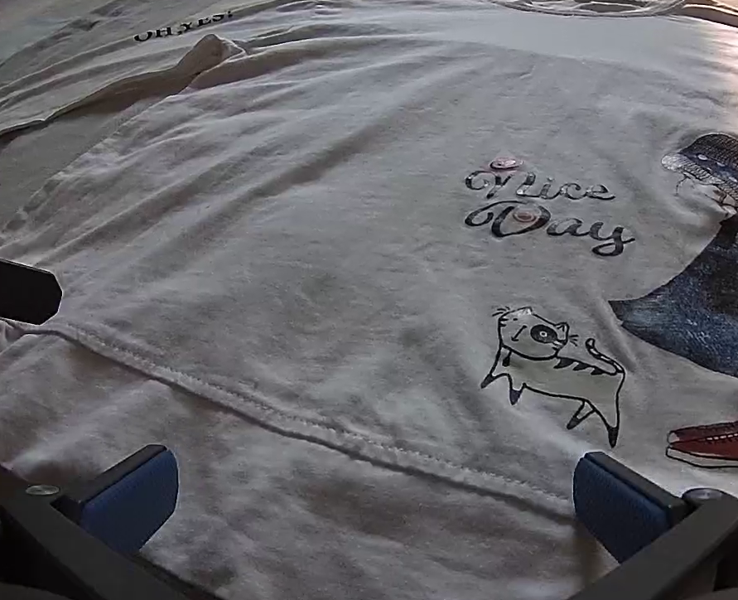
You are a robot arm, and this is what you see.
Seen from the camera, the surface at (329, 283) lies at a depth of 22.6 cm.
Relative to the camera, the surface at (385, 554) sits at a depth of 14.9 cm.
Measured from the camera, the surface at (99, 389) is 20.0 cm away.
